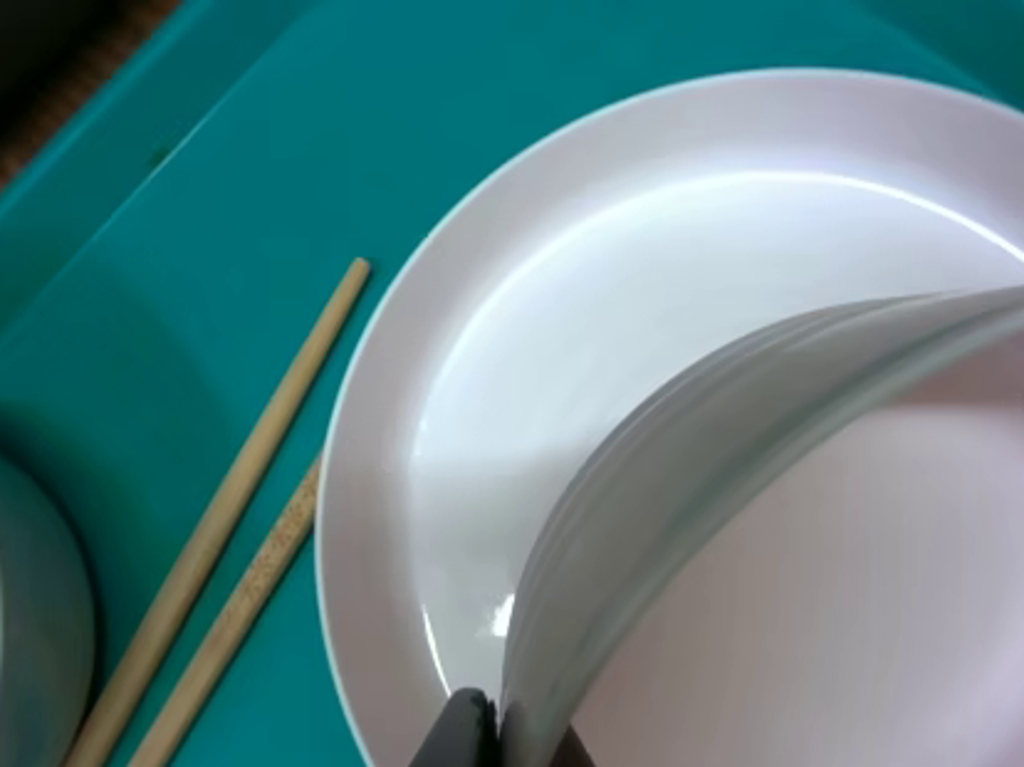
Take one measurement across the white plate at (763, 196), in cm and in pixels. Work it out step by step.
Physical size ≈ 16.6 cm
Opposite edges: (318, 558), (1017, 114)
Size in pixels = √((1017 − 318)² + (558 − 114)²) = 828 px
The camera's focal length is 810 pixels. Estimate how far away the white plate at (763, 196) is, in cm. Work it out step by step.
Distance from the camera = focal length × physical size ÷ size in pixels = 810 × 16.6 ÷ 828 = 16.2 cm
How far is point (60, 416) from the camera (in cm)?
19.4
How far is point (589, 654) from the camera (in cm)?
7.6
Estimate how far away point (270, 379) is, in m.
0.189
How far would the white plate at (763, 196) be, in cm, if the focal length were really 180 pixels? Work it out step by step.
Distance from the camera = focal length × physical size ÷ size in pixels = 180 × 16.6 ÷ 828 = 3.6 cm
